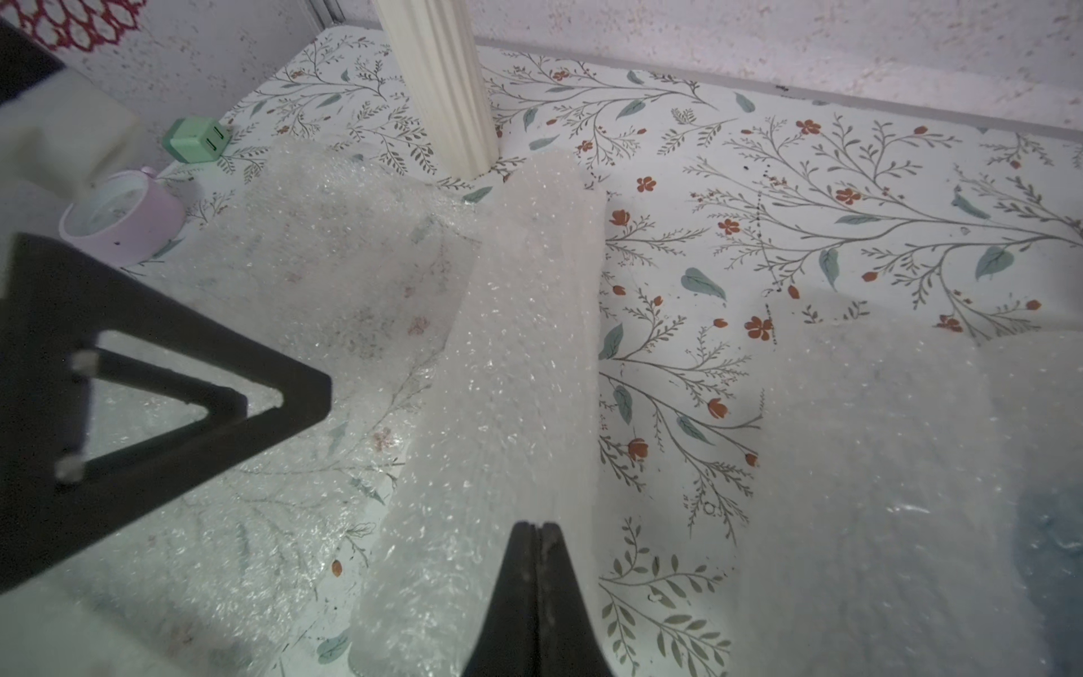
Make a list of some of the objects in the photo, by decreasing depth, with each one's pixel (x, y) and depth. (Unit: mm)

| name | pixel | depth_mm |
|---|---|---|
| white ribbed column | [433, 45] | 256 |
| clear bubble wrap | [880, 540] | 131 |

